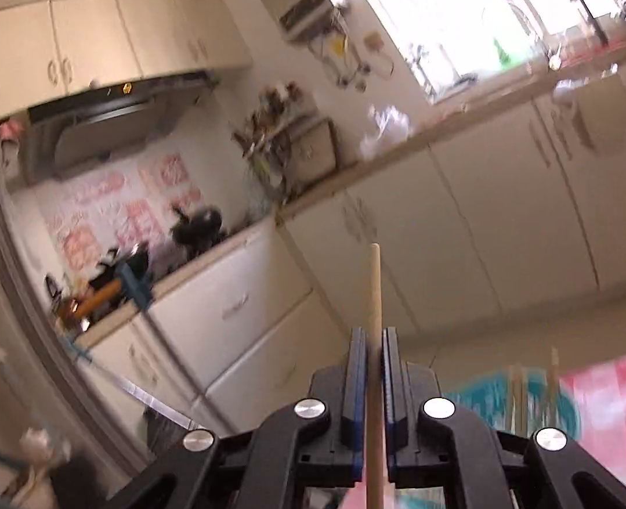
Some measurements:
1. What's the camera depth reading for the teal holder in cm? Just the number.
24.3
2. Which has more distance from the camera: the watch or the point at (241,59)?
Not visible
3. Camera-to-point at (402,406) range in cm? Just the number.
7.8
